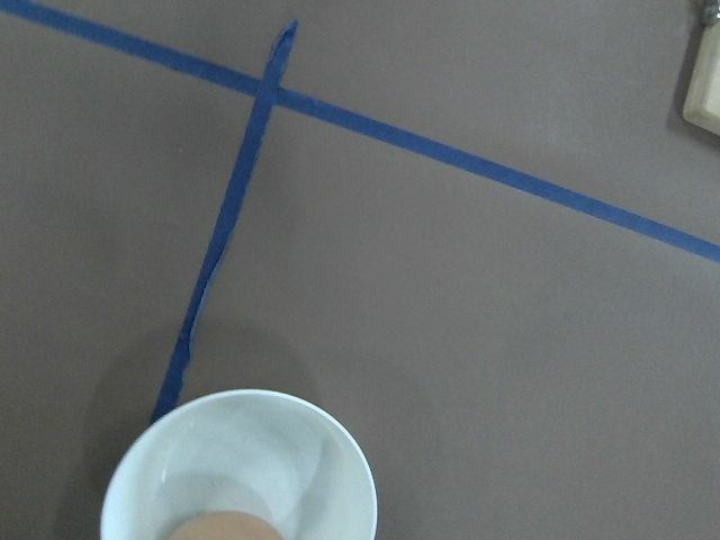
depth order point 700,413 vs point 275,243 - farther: Point 700,413
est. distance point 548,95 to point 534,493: 9.0 inches
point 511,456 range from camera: 11.7 inches
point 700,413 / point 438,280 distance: 7.3 inches
